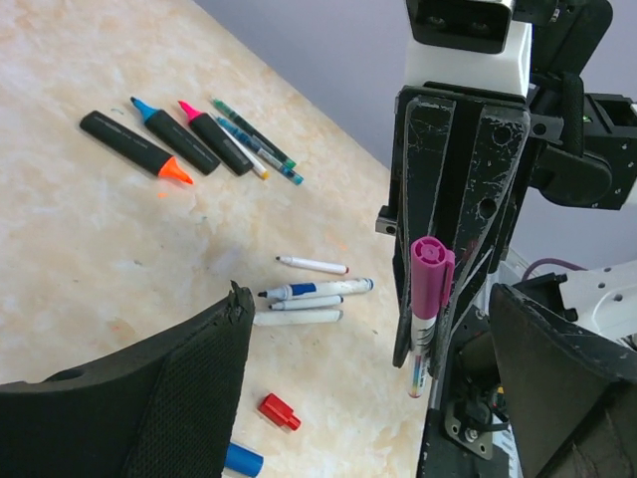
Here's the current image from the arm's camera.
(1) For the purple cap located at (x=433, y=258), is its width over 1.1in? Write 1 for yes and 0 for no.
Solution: 0
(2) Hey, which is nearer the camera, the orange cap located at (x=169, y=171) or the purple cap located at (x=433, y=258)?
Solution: purple cap
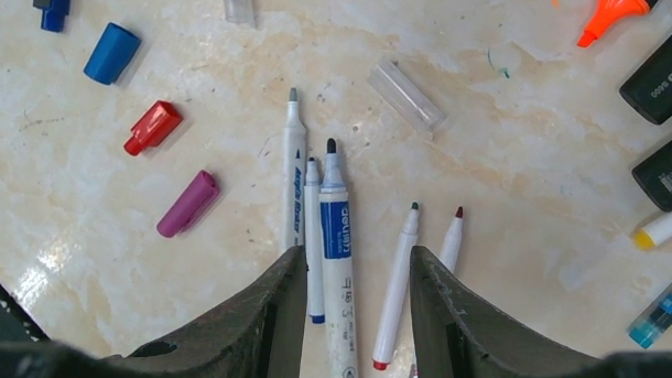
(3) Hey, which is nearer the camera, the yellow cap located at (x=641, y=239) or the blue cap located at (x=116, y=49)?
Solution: yellow cap
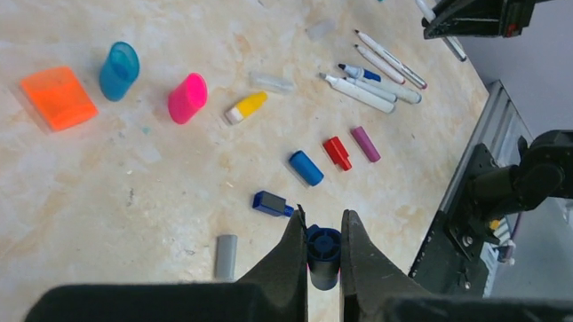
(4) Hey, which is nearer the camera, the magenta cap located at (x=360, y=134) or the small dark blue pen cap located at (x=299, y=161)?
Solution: small dark blue pen cap
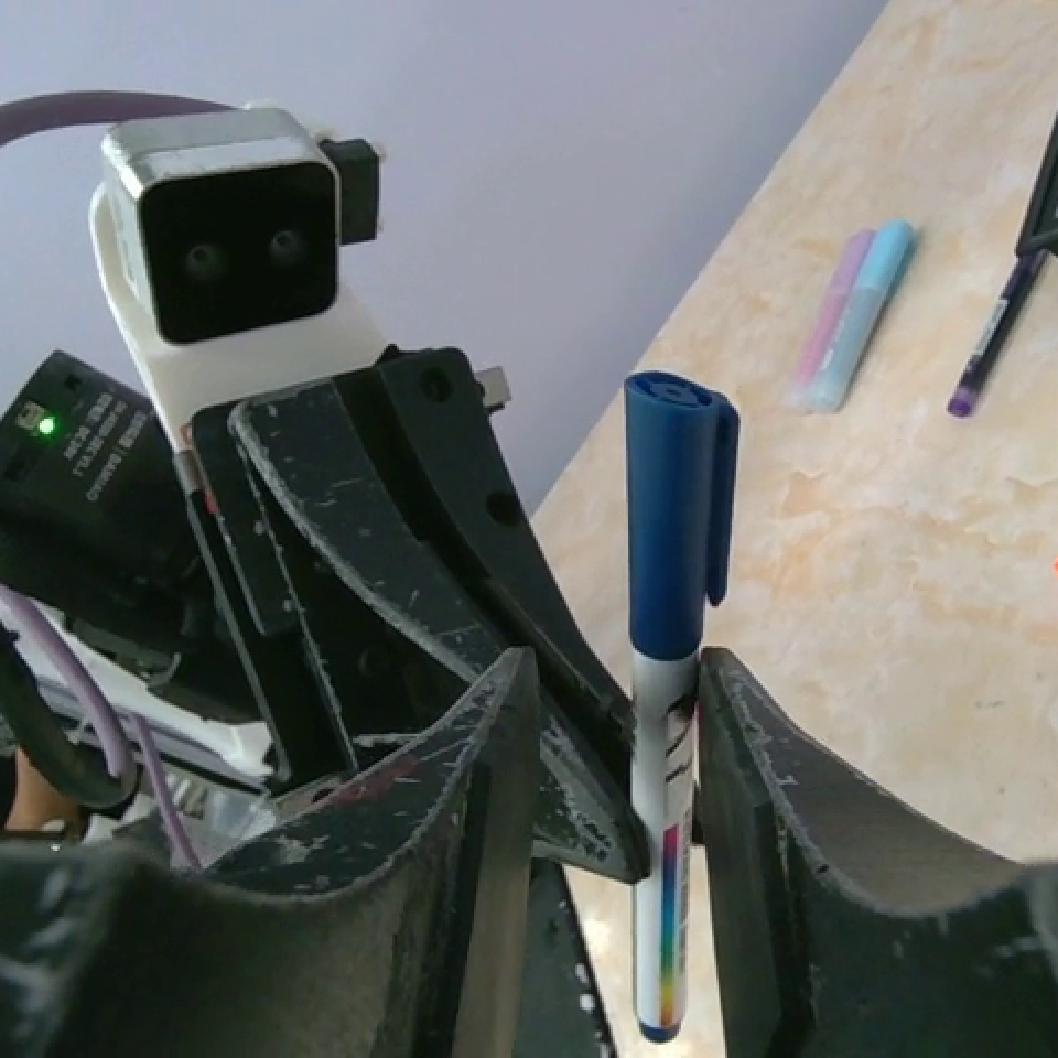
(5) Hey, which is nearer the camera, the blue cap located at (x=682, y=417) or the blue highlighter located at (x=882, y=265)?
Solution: blue cap
